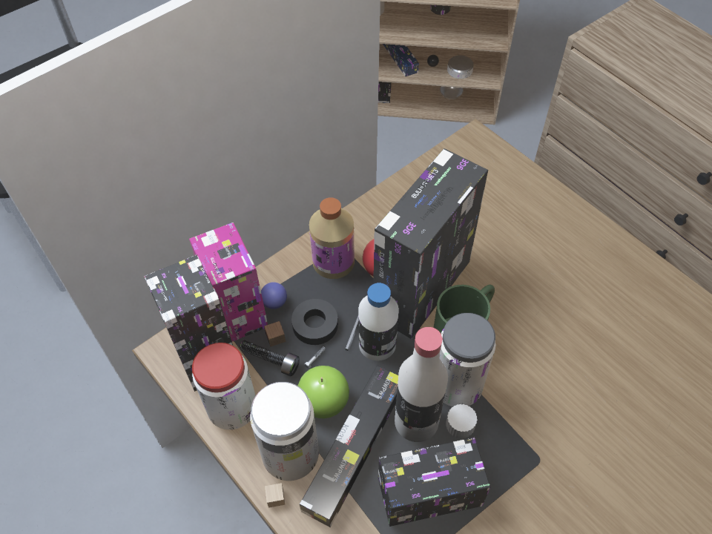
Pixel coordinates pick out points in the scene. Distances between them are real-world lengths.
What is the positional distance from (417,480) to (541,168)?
619 millimetres

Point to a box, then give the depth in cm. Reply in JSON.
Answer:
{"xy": [432, 481], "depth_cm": 90.3}

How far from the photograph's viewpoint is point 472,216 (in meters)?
1.045

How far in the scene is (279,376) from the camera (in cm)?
106.7

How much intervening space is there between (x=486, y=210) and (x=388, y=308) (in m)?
0.333

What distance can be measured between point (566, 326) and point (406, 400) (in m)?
0.322

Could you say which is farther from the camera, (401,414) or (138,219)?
(138,219)

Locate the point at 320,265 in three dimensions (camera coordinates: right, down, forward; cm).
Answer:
(-5.4, -0.2, 114.1)

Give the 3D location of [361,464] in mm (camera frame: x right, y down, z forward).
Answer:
(7, 256, 978)

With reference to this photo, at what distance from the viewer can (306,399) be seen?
88.4cm

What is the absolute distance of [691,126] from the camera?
1.609 metres

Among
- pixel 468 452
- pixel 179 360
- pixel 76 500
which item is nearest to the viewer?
pixel 468 452

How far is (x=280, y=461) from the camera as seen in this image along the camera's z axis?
91.8 cm

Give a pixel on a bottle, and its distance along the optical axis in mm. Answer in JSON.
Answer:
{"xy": [421, 388], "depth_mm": 887}

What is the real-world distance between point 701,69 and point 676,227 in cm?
36.2

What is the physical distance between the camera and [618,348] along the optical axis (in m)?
1.090

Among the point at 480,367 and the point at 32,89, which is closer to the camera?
the point at 480,367

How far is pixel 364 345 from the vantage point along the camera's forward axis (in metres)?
1.057

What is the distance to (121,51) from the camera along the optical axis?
1086 millimetres
